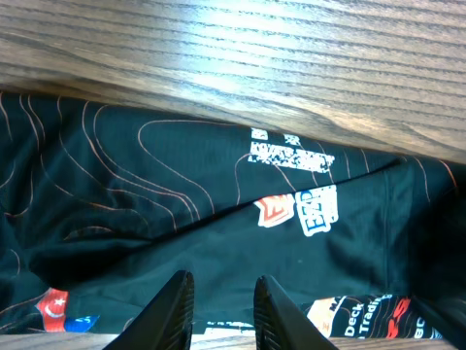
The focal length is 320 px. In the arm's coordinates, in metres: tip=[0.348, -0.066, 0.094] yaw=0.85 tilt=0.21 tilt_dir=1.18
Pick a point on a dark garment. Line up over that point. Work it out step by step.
Dark garment: at (131, 186)
Spot straight below the gripper: (193, 178)
Gap right in the picture ≈ -0.033 m
Gap up in the picture ≈ -0.003 m
Picture right, in the arm's axes = (cos(yaw), sin(yaw)) = (cos(0.85), sin(0.85)) = (0.660, 0.751)
Picture up, in the arm's axes = (-sin(yaw), cos(yaw)) = (-0.751, 0.660)
Move = gap right · picture right + gap up · picture up = -0.033 · (0.660, 0.751) + (-0.003) · (-0.751, 0.660) = (-0.020, -0.027) m
New position = tip + move = (0.348, -0.066) + (-0.020, -0.027) = (0.328, -0.093) m
Length of the move = √((-0.020)² + (-0.027)²) = 0.034 m
Lined up to begin with (within 0.02 m)? 0.034 ≥ 0.02, so no
